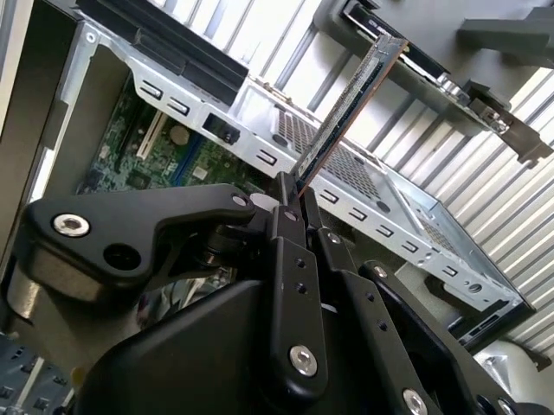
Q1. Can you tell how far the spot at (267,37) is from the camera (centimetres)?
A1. 31.3

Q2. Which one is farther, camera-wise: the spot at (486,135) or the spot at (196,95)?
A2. spot at (486,135)

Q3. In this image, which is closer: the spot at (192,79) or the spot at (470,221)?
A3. spot at (192,79)

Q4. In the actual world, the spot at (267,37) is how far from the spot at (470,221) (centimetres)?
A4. 31.2

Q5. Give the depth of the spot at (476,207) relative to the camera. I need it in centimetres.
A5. 39.9

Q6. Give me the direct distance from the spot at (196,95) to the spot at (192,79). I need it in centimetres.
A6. 1.7

